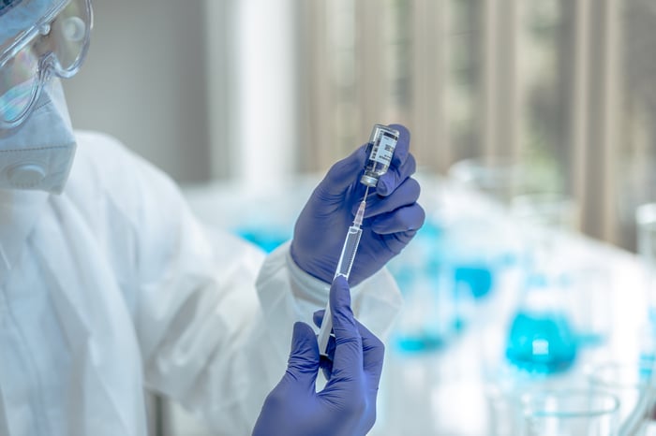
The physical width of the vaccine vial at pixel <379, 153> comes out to 1.6 centimeters.
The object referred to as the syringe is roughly 11.1 centimeters long.
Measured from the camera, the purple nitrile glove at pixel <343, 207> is 83.3 centimeters away.
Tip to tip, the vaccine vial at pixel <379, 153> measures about 3.9 centimeters.
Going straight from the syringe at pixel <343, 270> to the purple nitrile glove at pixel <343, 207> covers 5.6 centimeters.
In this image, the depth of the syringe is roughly 79.5 centimeters.
